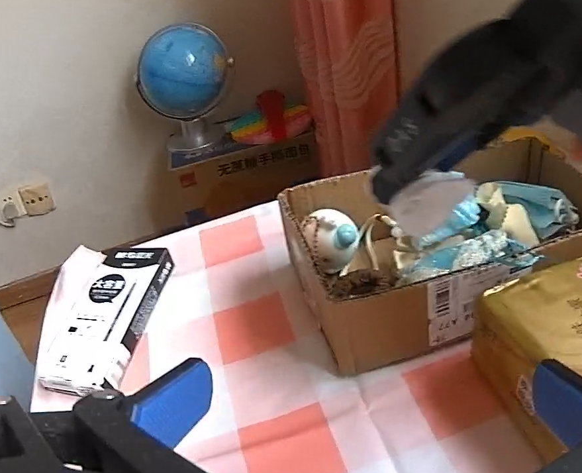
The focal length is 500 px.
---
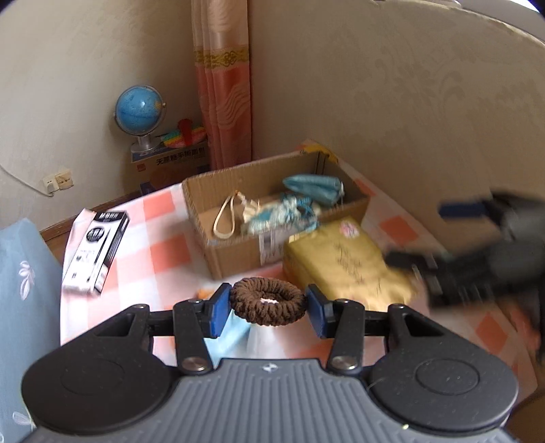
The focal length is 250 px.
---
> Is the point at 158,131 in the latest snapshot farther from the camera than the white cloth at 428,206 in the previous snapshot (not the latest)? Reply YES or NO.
YES
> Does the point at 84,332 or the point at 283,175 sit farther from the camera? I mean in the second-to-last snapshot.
the point at 283,175
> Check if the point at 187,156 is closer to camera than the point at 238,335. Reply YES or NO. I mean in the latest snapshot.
NO
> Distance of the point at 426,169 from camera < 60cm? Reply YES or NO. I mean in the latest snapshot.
YES
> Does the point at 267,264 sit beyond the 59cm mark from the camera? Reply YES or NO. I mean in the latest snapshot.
NO
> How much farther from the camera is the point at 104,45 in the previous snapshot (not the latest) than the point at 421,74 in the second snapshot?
79.7cm
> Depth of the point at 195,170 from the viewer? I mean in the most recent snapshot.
104.3cm
